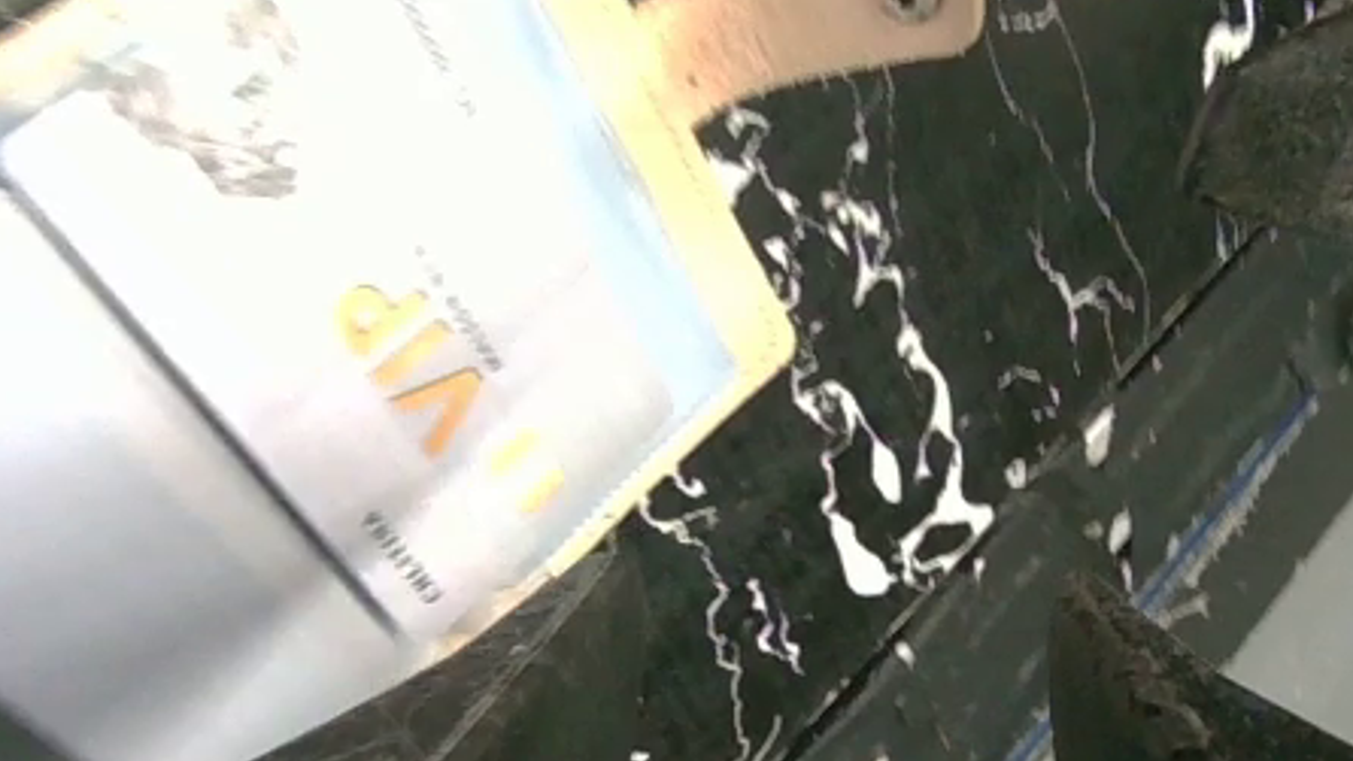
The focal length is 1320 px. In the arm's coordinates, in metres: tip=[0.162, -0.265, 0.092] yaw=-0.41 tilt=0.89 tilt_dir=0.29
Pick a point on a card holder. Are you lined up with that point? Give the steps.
Card holder: pixel (599, 86)
Where the gripper would land if lowered straight down: (533, 434)
Error right in the picture: about 0.015 m
Error up in the picture: about 0.049 m
Picture right, in the arm's axes = (cos(yaw), sin(yaw)) = (cos(-0.41), sin(-0.41)) = (0.917, -0.399)
Picture up, in the arm's axes = (-sin(yaw), cos(yaw)) = (0.399, 0.917)
Move = error right * picture right + error up * picture up = 0.015 * (0.917, -0.399) + 0.049 * (0.399, 0.917) = (0.033, 0.039) m
Goal = tip + move = (0.162, -0.265) + (0.033, 0.039) = (0.195, -0.226) m
Length of the move = sqrt(0.033^2 + 0.039^2) = 0.051 m
Lined up (within 0.02 m)? 0.051 >= 0.02, so no
